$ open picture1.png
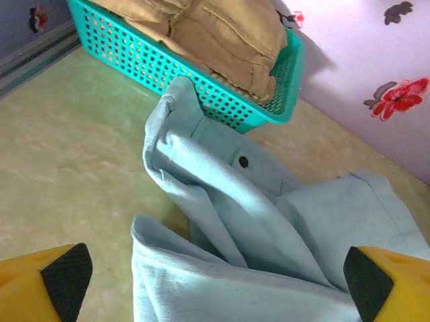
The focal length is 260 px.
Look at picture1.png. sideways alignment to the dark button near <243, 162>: 4 cm to the right
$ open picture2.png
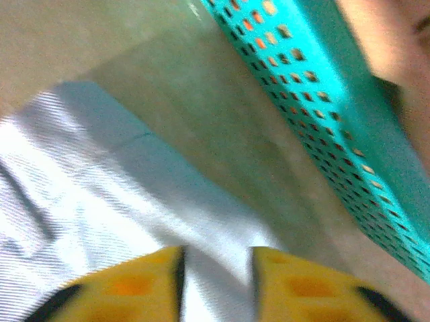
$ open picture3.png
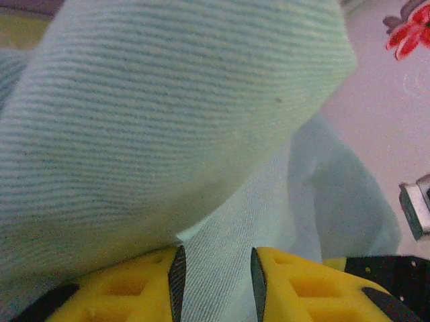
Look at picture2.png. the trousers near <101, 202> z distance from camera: 15 cm
